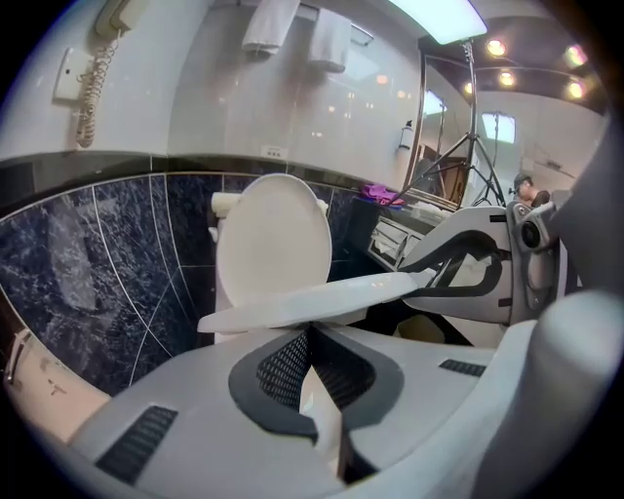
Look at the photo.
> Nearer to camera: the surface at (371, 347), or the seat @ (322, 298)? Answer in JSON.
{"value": "surface at (371, 347)"}
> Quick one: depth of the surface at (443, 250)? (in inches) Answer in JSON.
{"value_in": 4}
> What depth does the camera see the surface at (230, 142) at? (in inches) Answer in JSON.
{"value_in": 17}
